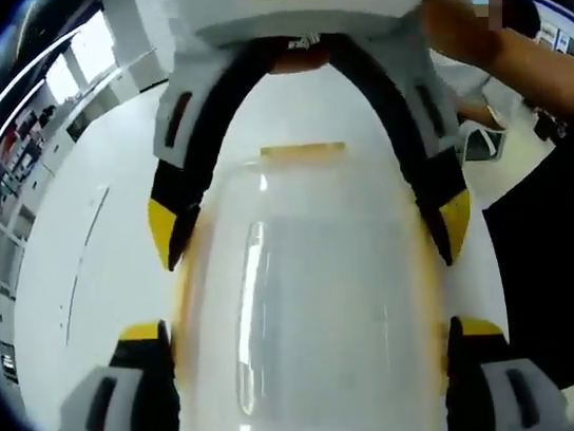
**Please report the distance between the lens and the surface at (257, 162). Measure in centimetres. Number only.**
25.9

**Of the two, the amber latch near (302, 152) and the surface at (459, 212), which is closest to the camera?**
surface at (459, 212)

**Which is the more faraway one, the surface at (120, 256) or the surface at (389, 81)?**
surface at (120, 256)

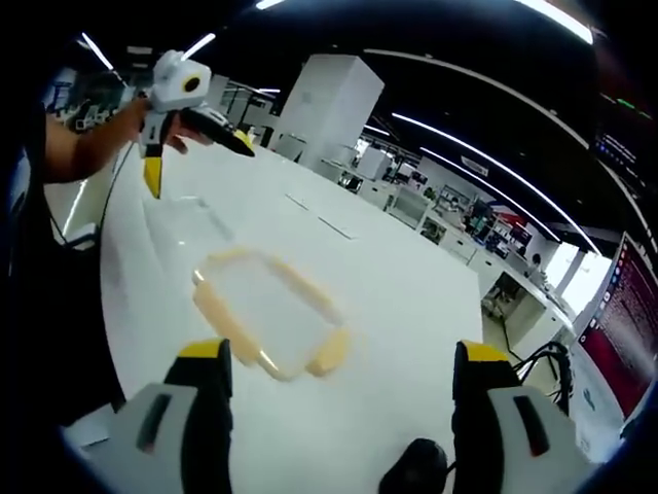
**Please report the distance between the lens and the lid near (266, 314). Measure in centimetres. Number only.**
25.8

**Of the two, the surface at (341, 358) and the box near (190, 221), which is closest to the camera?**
surface at (341, 358)

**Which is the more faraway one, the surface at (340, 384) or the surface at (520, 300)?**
surface at (520, 300)

